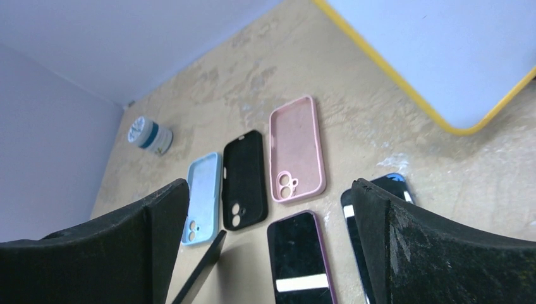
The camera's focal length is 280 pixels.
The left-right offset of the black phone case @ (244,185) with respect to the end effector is 0.040 metres left.
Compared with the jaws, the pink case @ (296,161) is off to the right.
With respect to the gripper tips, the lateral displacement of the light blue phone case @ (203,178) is 0.119 metres left.
